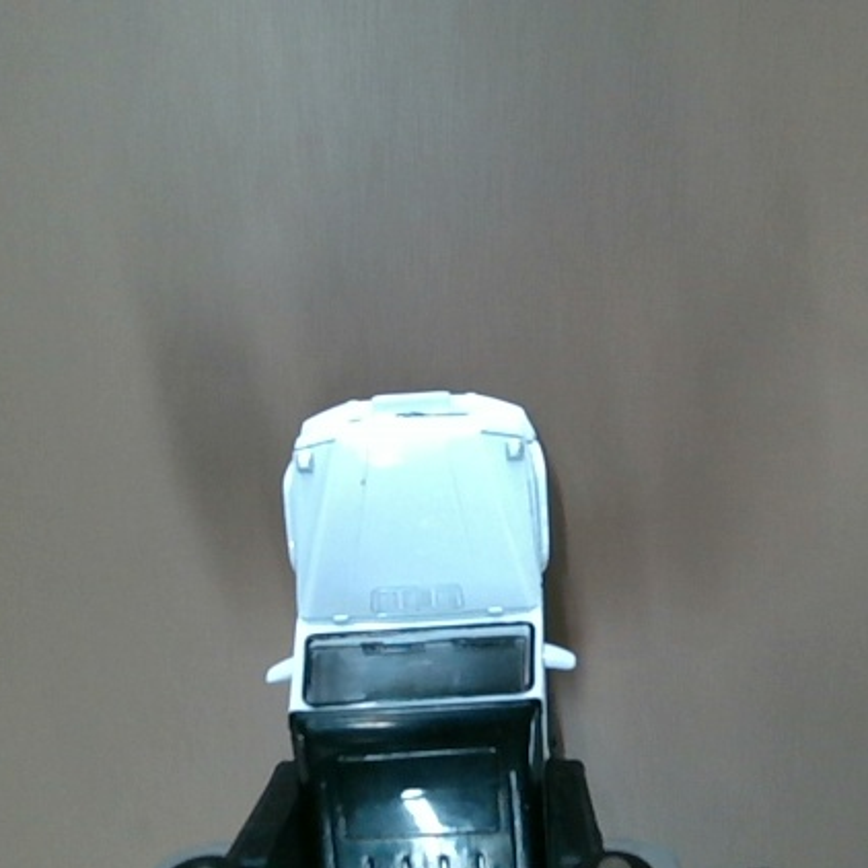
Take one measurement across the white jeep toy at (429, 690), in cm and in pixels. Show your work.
Real span ≈ 4.5 cm
Endpoints: (291, 690), (546, 690)
Apparent span = 546 − 291 = 255 px
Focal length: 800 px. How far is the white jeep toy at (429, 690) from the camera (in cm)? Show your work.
Distance = focal length × real span / apparent span = 800 × 4.5 / 255 = 14.1 cm
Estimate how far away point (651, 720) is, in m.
0.18
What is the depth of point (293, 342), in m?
0.17
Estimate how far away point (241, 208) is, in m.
0.17
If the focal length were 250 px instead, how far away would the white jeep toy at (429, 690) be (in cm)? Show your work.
Distance = focal length × real span / apparent span = 250 × 4.5 / 255 = 4.4 cm
